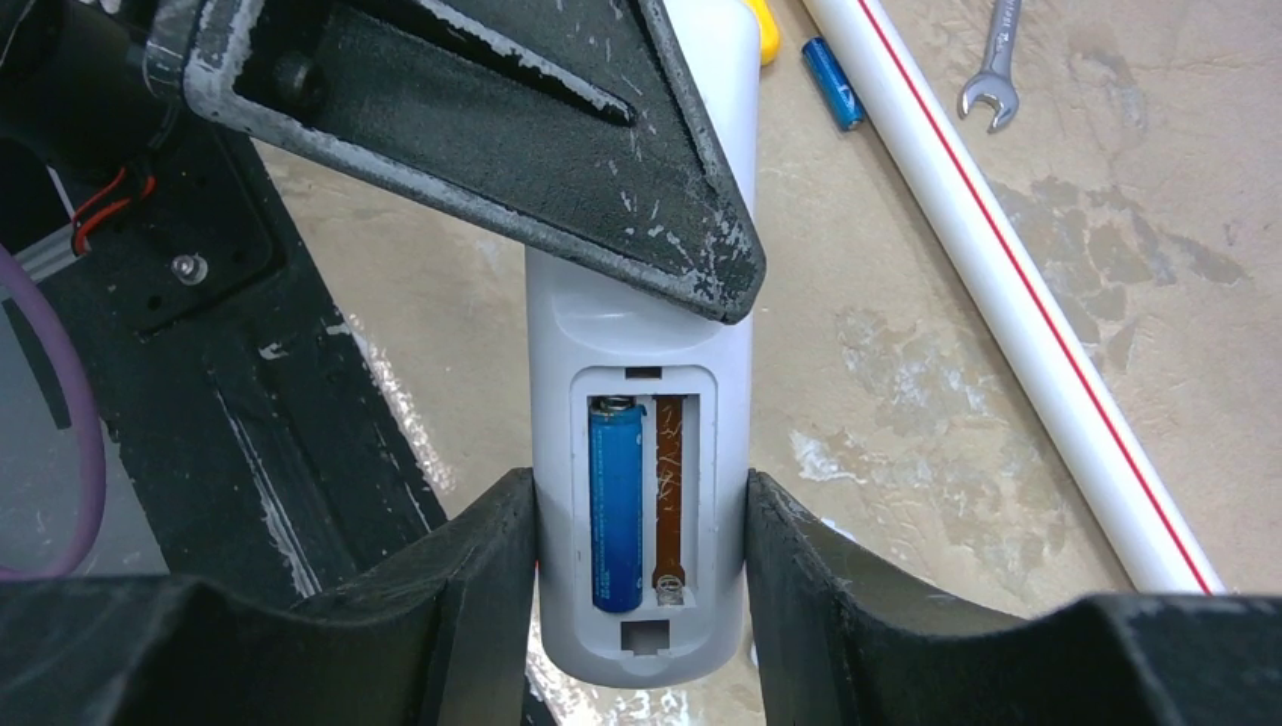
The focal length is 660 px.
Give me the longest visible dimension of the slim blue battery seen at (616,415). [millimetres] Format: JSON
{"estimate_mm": 42}

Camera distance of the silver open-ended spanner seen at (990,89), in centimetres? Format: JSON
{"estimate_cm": 28.5}

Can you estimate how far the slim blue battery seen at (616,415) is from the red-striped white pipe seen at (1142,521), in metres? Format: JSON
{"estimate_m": 0.220}

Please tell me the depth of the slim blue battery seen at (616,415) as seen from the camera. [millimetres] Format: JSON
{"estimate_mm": 122}

